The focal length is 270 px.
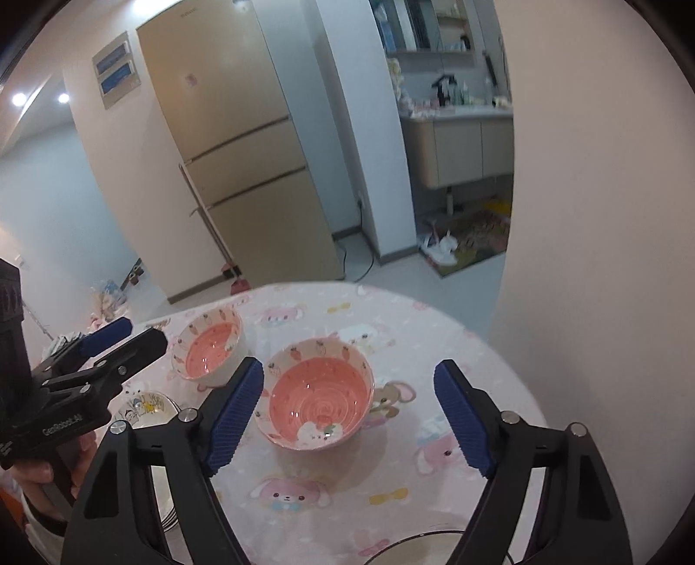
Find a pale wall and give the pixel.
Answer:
(600, 217)

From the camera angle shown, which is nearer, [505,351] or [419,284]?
[505,351]

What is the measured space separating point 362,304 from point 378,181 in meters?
1.059

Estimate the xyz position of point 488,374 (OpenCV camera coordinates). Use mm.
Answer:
(157, 93, 253)

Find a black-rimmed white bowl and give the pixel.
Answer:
(417, 550)

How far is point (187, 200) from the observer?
1.420 meters

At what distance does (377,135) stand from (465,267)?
33.89 inches

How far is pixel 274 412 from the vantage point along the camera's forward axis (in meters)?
0.249

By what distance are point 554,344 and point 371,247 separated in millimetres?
1475

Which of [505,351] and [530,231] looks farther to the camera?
[505,351]

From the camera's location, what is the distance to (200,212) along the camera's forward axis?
130.8cm

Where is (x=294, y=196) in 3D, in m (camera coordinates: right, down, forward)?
(-0.234, -0.430, 1.154)

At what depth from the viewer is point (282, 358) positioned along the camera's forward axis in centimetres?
27.2

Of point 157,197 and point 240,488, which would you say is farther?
point 157,197

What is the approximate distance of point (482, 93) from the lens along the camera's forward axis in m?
1.289

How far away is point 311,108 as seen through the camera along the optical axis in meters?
1.318

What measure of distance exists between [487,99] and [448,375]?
1.993 metres

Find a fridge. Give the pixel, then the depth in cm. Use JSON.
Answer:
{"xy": [243, 144], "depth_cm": 94.9}

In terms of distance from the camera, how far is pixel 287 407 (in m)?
0.268

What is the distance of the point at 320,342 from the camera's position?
0.900 ft
